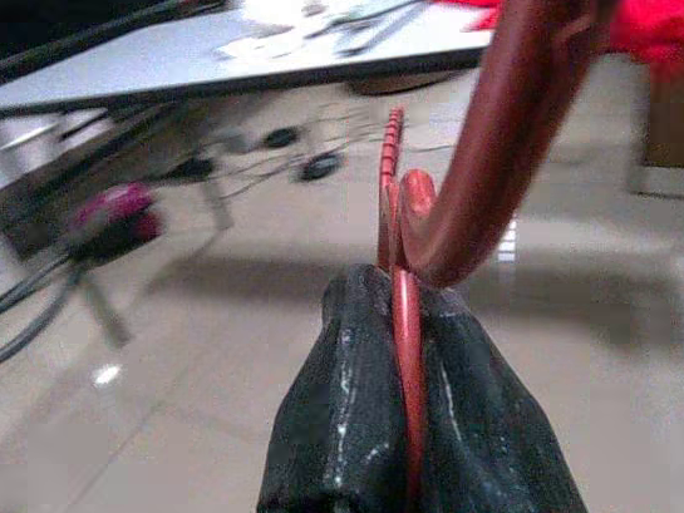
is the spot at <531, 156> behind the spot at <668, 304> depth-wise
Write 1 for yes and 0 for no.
0
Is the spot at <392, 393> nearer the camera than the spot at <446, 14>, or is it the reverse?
The spot at <392, 393>.
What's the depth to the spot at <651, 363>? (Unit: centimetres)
I'd estimate 92.8 centimeters.
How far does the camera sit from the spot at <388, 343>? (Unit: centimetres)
Approximately 7.1 centimeters.
